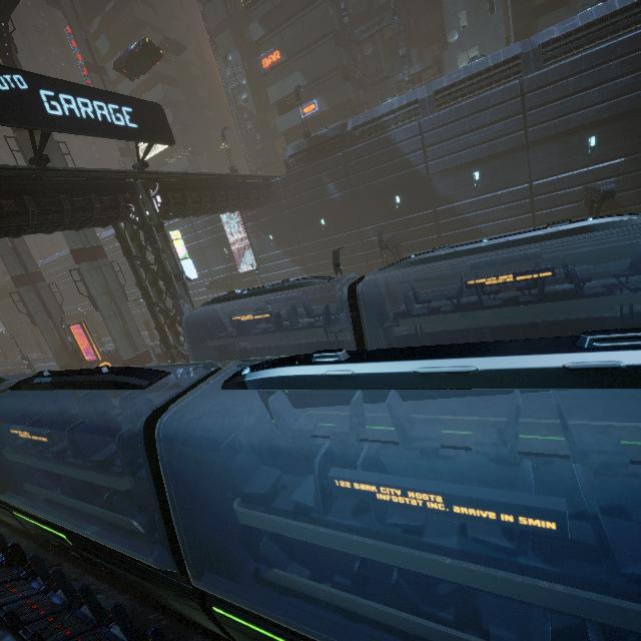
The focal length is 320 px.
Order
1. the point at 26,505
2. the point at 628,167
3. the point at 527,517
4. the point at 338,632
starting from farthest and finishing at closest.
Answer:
the point at 628,167, the point at 26,505, the point at 338,632, the point at 527,517

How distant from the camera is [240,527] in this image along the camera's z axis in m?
5.85

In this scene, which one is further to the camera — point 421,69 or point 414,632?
point 421,69

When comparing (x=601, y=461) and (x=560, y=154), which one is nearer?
(x=601, y=461)

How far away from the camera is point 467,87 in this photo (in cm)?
2080

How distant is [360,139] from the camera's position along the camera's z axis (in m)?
24.7

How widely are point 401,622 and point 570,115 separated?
25604 mm

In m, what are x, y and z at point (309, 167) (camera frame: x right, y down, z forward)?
(-0.87, -12.62, 26.48)

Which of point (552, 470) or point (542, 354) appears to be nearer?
point (542, 354)

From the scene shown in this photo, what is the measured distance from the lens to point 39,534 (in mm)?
9102

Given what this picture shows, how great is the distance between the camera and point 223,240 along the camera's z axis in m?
33.1

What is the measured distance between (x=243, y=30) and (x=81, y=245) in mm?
32128

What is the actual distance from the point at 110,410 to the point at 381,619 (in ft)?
27.5

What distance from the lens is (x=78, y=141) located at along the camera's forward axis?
5869 centimetres

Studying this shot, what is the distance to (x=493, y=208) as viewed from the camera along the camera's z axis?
22031 millimetres

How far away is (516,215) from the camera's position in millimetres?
21766

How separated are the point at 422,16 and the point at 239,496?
4584 centimetres

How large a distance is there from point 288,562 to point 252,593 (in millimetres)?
809

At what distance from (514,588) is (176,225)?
3889 centimetres

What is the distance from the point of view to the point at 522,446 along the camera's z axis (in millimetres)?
9797

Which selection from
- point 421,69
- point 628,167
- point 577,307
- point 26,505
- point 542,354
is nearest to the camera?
point 542,354

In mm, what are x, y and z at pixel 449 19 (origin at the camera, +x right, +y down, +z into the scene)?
(11639, -27218, 28984)

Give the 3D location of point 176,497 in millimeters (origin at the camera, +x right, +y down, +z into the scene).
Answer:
(-2169, 2667, 4836)
